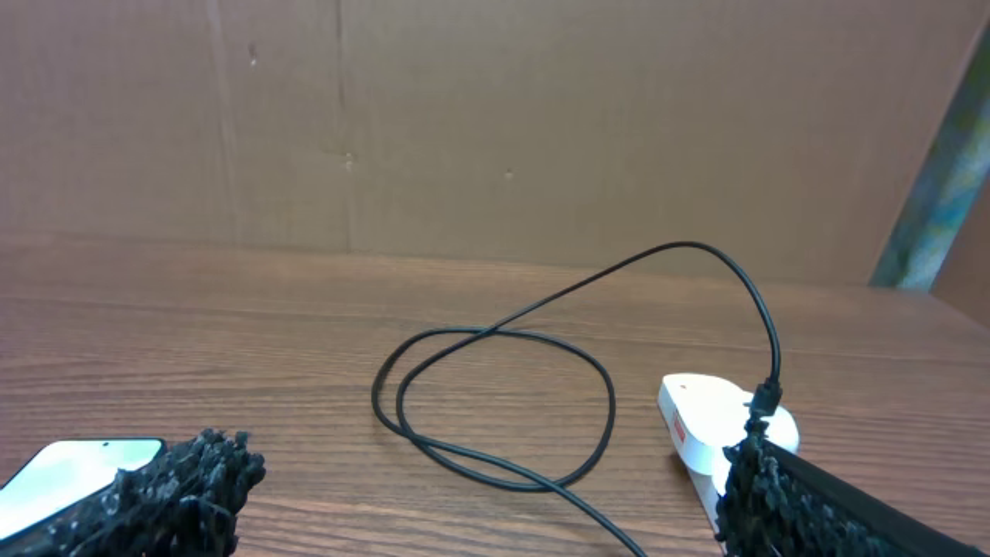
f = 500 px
how much do i slide the jaws over and up or down so they're lined up on the phone
A) right: 0.26 m, up: 0.16 m
B) left: 0.26 m, up: 0.16 m
C) left: 0.26 m, down: 0.16 m
D) right: 0.26 m, down: 0.16 m
Answer: C
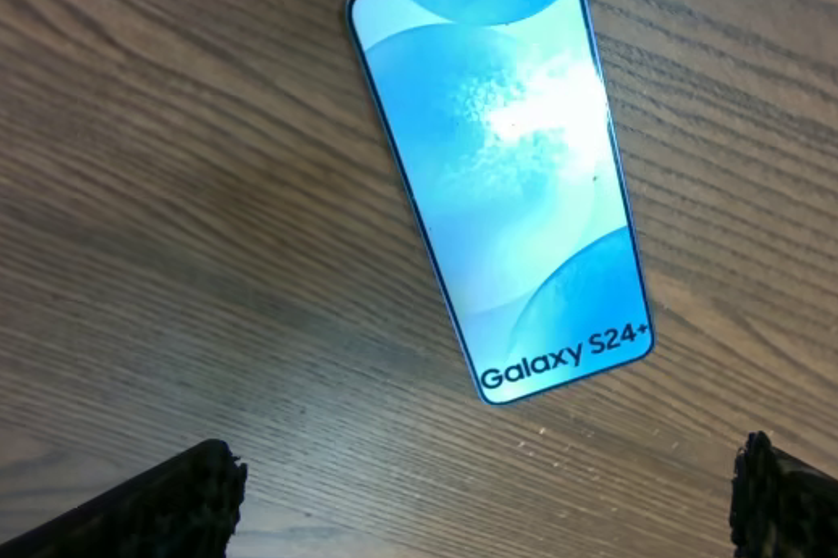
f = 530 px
how much do i slide the jaws over and up or down so they're lined up on the phone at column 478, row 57
A) left: 0.00 m, down: 0.06 m
B) left: 0.00 m, up: 0.06 m
Answer: B
